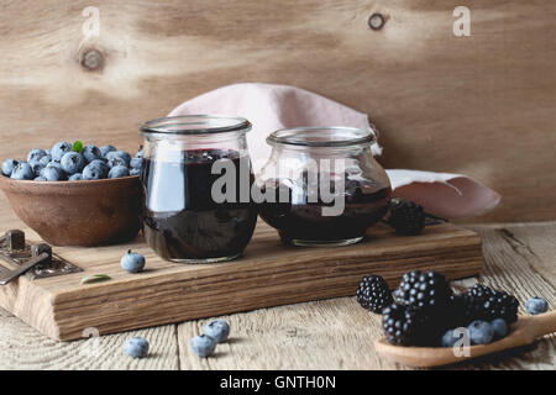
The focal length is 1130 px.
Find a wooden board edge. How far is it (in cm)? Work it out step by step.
Pixel: (246, 304)
Edges: (42, 330), (480, 259)
Span in the image = √((480 − 42)² + (330 − 259)²) = 444 px
Actual span ≈ 26.7 cm
Depth = focal length × actual span / span in the image = 1130 × 26.7 / 444 = 68.0 cm
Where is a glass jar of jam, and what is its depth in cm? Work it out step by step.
Pixel: (197, 188)
Edges: (193, 115), (202, 262)
Span in the image = √((202 − 193)² + (262 − 115)²) = 147 px
Actual span ≈ 8.7 cm
Depth = focal length × actual span / span in the image = 1130 × 8.7 / 147 = 66.9 cm
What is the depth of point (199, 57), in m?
0.86
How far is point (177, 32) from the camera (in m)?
0.86
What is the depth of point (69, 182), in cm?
69.0
